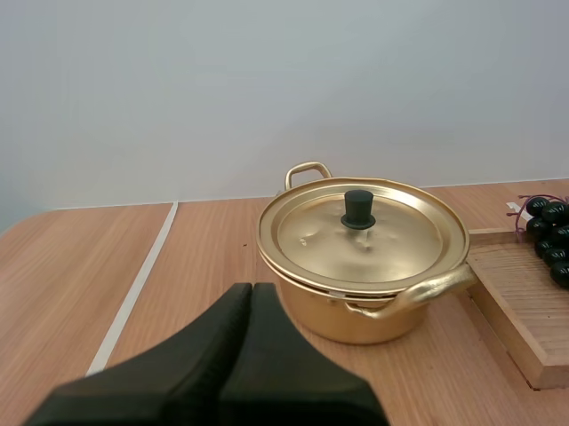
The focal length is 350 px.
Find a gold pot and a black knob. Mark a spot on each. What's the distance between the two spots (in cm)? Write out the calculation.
Gold pot: at (356, 311), depth ≈ 22.9 cm
Black knob: at (359, 209), depth ≈ 27.1 cm
Offset in the image plane ≈ 6.9 cm
Depth offset = 27.1 − 22.9 = 4.2 cm
Distance = √(offset in the image plane² + depth offset²) = √(6.9² + 4.2²) = 8.1 cm
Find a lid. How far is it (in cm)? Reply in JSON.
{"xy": [399, 240], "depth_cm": 26.5}
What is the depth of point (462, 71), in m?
0.419
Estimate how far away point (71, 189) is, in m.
0.483
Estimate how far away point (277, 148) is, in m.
0.463
